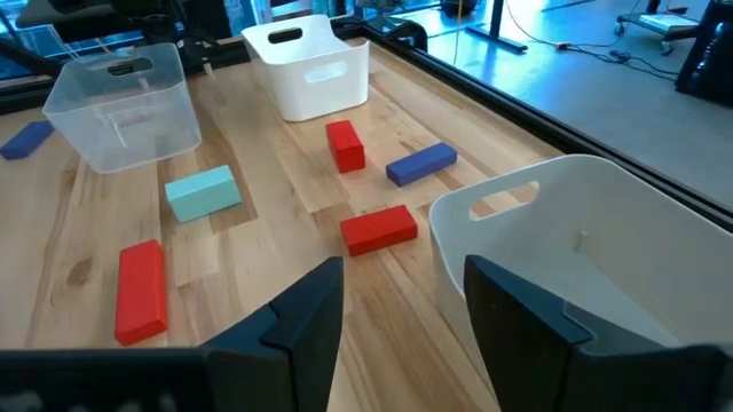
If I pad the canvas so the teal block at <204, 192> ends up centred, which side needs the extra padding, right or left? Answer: Left
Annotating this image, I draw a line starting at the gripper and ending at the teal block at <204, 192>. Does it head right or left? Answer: Left
